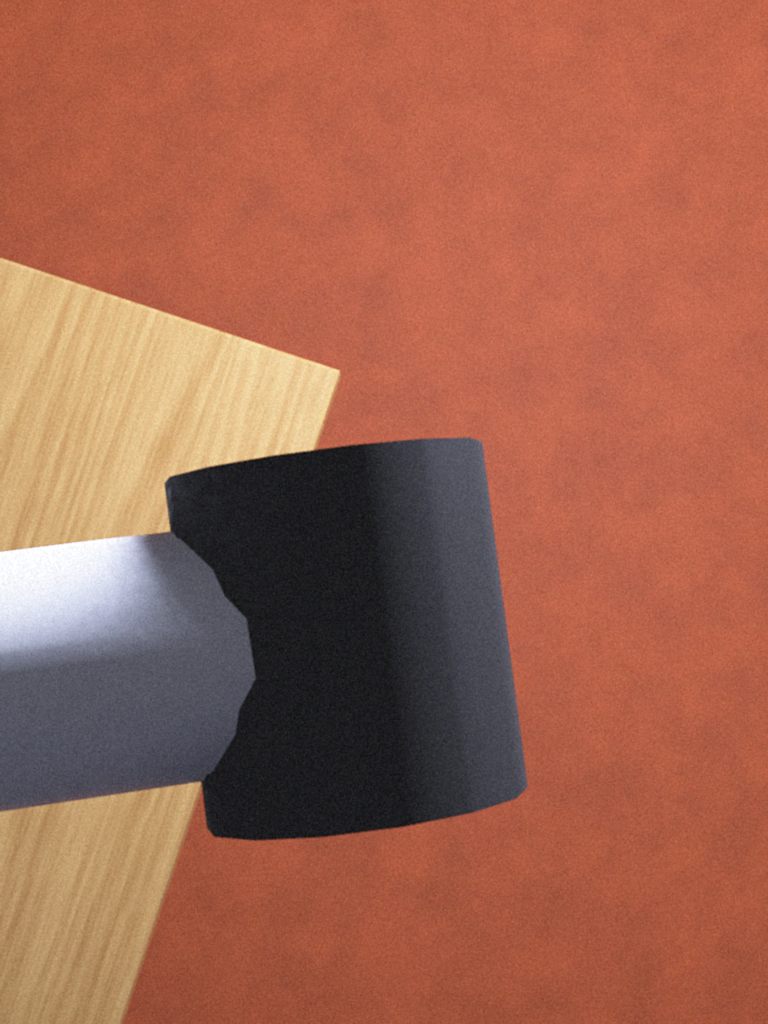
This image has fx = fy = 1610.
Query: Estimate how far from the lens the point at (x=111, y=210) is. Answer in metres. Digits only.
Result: 1.88
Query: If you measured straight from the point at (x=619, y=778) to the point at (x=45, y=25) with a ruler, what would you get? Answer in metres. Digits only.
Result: 1.10
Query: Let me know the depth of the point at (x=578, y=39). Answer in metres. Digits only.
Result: 1.88
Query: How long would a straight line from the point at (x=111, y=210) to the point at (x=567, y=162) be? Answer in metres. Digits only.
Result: 0.53
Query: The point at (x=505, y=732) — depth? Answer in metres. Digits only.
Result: 0.34
